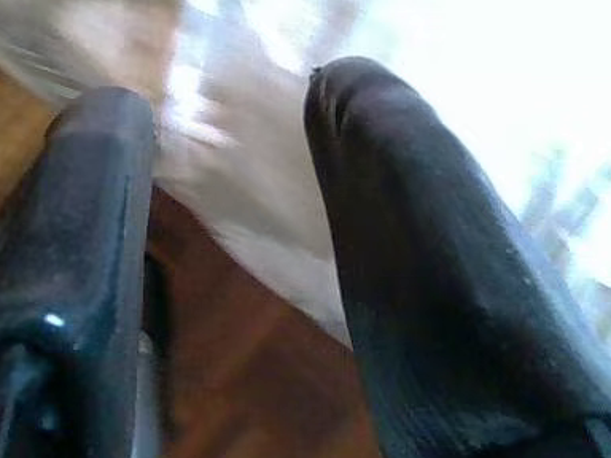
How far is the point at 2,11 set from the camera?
232mm

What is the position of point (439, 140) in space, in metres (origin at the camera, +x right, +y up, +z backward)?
(0.014, 0.010, -0.071)

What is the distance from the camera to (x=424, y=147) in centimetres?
7.0

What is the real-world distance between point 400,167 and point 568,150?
0.637 ft

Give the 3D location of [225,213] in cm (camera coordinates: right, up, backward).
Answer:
(-3.4, 0.6, -26.8)

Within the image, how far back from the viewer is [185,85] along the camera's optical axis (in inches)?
9.30

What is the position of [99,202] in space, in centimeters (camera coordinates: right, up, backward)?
(-2.1, 0.3, -6.3)

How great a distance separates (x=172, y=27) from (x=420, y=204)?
0.614 feet

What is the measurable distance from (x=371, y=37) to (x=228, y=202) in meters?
0.09

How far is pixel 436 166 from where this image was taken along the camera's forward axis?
6.8cm

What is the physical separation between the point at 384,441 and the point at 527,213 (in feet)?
0.61

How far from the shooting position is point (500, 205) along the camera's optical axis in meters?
0.07

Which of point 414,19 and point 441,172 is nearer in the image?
point 441,172

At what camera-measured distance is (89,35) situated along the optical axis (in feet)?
0.75

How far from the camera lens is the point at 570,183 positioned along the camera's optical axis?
0.799 feet

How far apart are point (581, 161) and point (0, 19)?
0.23 meters

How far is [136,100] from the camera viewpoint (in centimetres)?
8.6

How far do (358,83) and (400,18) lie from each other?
16.0cm

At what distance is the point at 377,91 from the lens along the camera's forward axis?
82 mm
